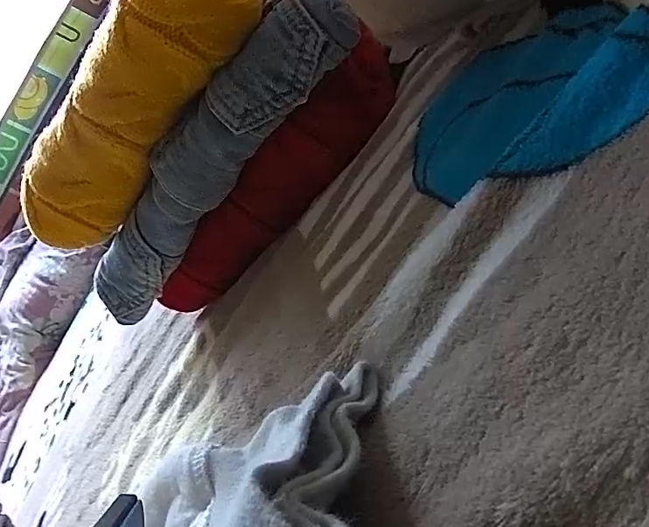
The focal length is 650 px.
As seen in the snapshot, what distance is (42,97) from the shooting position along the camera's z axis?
154.7cm

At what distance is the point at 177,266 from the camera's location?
359 millimetres

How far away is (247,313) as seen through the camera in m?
0.320

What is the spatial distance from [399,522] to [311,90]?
0.206 meters

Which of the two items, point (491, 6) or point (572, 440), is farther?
point (491, 6)

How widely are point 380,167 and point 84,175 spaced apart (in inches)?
5.92

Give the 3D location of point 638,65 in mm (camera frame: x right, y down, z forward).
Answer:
(79, -51, 144)

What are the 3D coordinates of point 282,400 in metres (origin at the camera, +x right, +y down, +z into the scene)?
(-0.015, 0.049, 0.231)

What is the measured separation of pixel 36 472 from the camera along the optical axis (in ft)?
2.426

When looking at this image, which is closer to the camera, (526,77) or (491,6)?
(526,77)

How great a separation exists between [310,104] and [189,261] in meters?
0.120

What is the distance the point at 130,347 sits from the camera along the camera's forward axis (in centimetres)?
51.7

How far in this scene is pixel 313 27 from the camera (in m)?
0.268

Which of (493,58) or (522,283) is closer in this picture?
(522,283)

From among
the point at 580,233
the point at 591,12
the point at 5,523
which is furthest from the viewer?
the point at 5,523

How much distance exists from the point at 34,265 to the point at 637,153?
1.471m

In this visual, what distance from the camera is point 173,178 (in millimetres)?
310

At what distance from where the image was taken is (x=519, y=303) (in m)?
0.145

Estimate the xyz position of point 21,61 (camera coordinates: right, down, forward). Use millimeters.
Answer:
(-812, -588, 1612)

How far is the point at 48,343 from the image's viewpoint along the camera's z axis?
1346 mm

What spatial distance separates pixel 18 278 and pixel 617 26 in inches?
58.95

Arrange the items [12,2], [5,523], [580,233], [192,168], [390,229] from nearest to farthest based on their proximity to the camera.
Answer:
[580,233] → [390,229] → [192,168] → [5,523] → [12,2]

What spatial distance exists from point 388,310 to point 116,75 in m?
0.173
